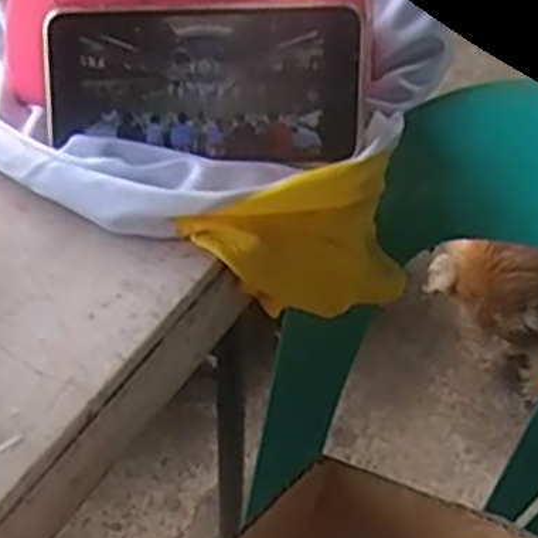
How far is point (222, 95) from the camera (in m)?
0.447
